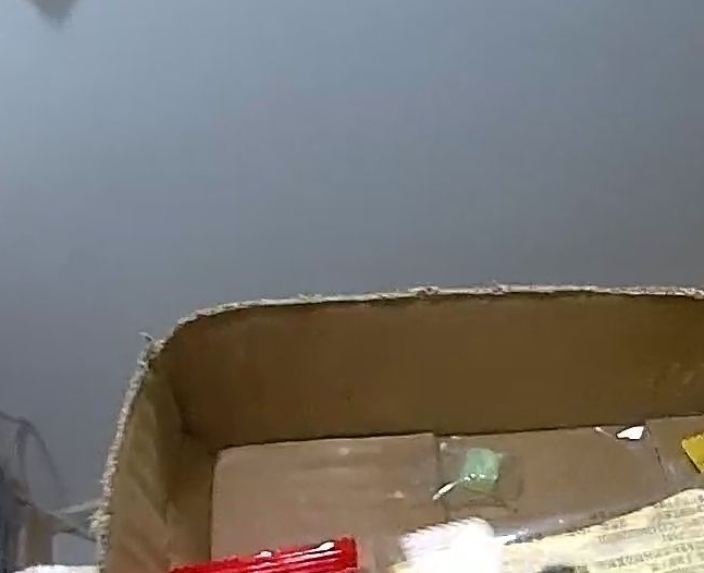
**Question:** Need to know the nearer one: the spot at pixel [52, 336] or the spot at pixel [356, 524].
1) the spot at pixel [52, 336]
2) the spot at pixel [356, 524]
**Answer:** 2

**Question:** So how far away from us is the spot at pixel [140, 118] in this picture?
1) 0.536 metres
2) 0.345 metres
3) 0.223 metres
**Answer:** 1

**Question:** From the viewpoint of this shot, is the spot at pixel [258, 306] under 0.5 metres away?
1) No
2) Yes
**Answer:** 2

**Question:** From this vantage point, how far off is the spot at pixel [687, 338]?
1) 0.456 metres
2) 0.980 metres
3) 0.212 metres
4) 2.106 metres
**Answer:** 3

